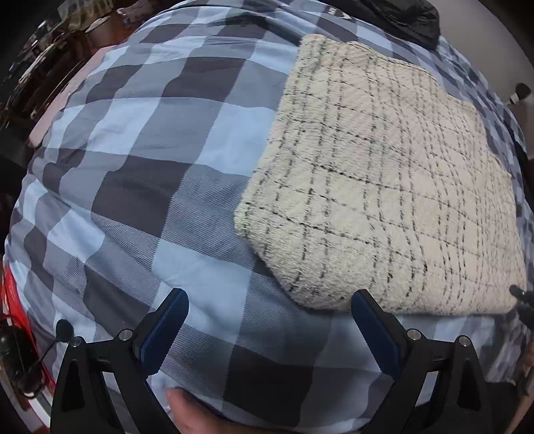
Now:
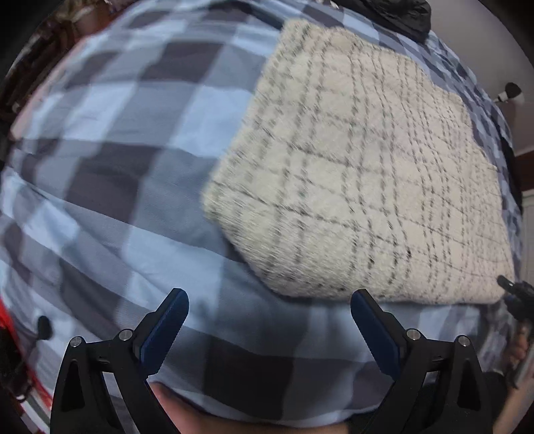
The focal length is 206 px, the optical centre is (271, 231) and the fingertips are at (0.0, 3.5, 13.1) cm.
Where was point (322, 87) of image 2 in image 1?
[341, 105]
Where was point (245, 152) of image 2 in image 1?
[271, 171]
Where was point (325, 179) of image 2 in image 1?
[347, 197]
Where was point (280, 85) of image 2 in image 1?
[301, 104]
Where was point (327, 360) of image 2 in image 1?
[345, 369]
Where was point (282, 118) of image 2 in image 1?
[305, 137]
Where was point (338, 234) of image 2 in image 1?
[360, 251]
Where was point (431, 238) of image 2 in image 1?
[447, 252]
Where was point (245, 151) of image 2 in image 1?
[271, 170]
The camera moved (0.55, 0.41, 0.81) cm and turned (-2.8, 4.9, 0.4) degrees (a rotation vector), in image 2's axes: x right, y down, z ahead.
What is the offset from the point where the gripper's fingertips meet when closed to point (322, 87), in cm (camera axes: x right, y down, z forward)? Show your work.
In image 1: (341, 105)
Lens distortion: too large to triangulate
Estimated depth ≈ 15.8 cm
Right of the camera ≈ 4.9 cm
Down from the camera ≈ -13.7 cm
From the fingertips = (right, down, depth) − fingertips = (4.9, -13.7, 15.8) − (0.0, 3.5, 13.1) = (4.9, -17.2, 2.7) cm
Would the fingertips close on that exact spot? no
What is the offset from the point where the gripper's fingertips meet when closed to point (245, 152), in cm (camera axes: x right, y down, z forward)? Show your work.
In image 1: (271, 171)
Lens distortion: small
With the camera's turn undone = (271, 171) rotated by (2.8, -4.9, -0.4) degrees = (253, 160)
Disparity in x = 253 − 245 = 8 px, too small to triangulate
Estimated depth ≈ 14.0 cm
Right of the camera ≈ -1.9 cm
Down from the camera ≈ -5.7 cm
From the fingertips = (right, down, depth) − fingertips = (-1.9, -5.7, 14.0) − (0.0, 3.5, 13.1) = (-1.9, -9.2, 0.9) cm
Would the fingertips close on that exact spot? no
